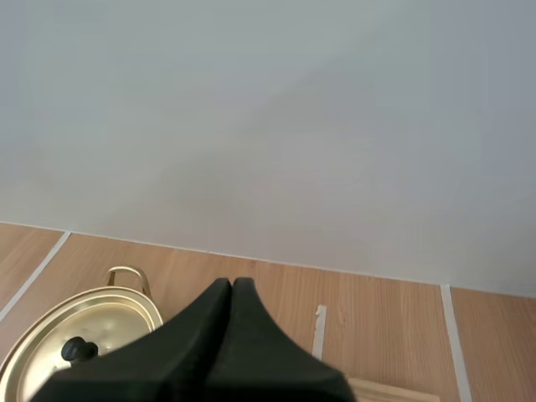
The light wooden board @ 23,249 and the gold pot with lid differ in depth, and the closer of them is the gold pot with lid.
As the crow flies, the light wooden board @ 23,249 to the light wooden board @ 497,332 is 0.724 metres.
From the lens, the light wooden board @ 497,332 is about 0.399 metres away.
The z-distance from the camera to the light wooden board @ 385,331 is 0.411 metres.
